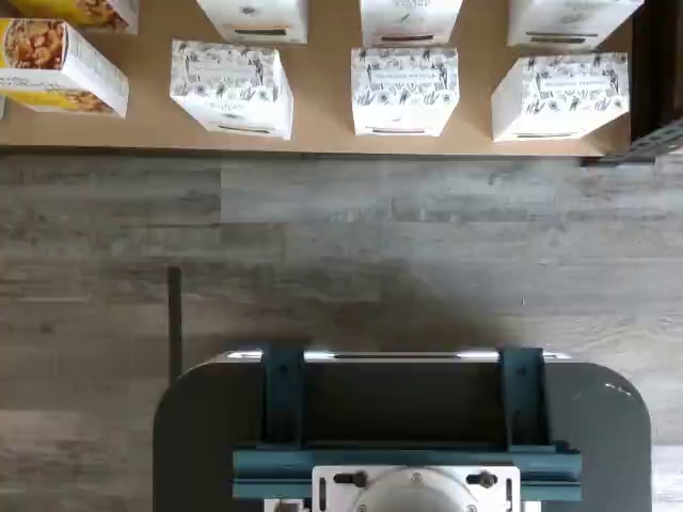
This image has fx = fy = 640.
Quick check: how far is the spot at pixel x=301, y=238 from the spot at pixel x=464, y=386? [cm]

about 42.6 centimetres

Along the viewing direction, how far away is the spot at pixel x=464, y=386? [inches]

about 25.6 inches

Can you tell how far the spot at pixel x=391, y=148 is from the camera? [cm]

about 93.1 centimetres

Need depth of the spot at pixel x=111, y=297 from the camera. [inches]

about 39.3 inches

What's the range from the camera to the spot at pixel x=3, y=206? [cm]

about 100.5 centimetres

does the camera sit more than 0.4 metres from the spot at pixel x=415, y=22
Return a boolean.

true

